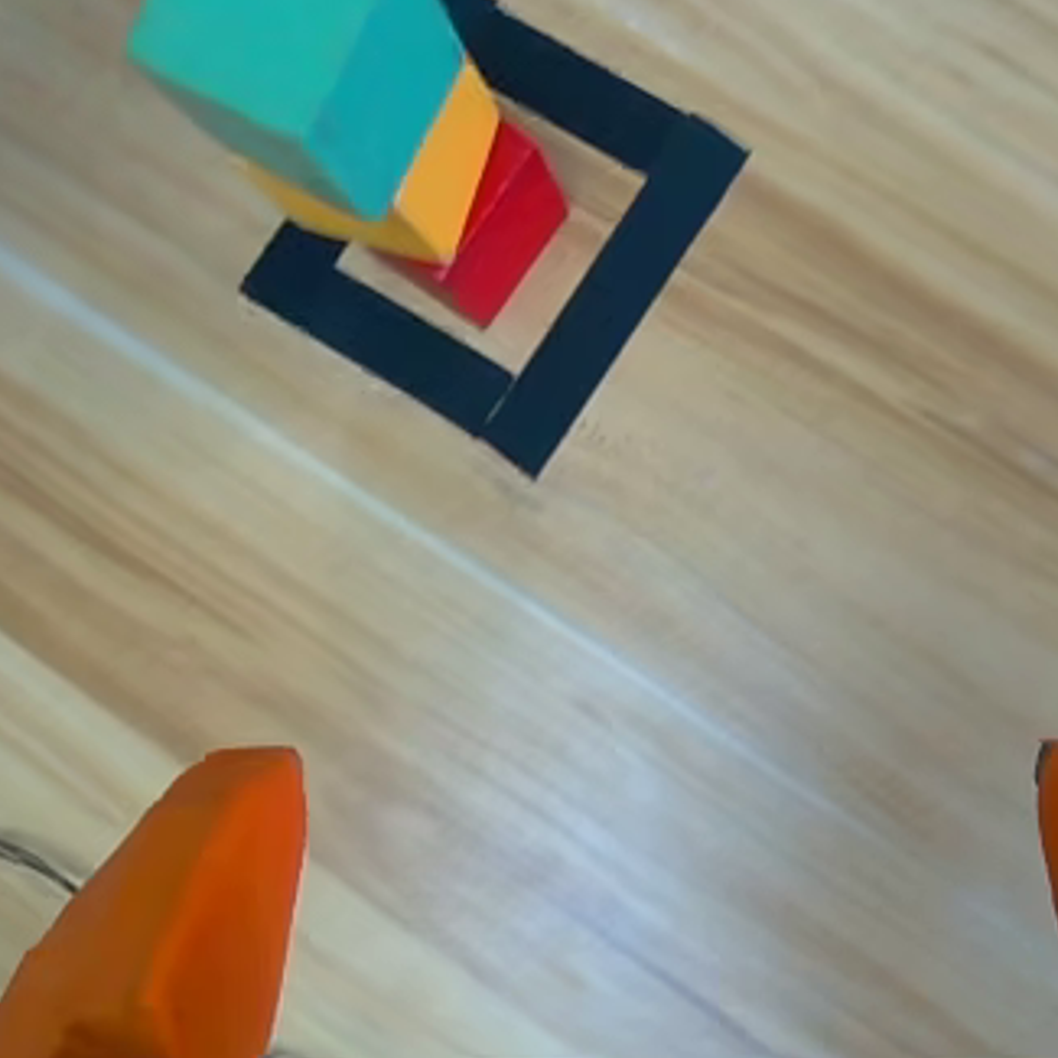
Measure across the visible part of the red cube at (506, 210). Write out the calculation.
True span ≈ 4.2 cm
Edges: (436, 295), (546, 162)
Span in the image = sqrt((546 - 436)^2 + (295 - 162)^2) = 173 px
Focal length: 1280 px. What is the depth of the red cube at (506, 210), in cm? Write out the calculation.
Depth = focal length * true span / span in the image = 1280 * 4.2 / 173 = 31.1 cm
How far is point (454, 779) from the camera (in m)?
0.343
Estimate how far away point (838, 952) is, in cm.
32.7
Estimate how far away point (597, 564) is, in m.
0.338
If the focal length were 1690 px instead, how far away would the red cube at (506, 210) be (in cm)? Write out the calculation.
Depth = focal length * true span / span in the image = 1690 * 4.2 / 173 = 41.0 cm
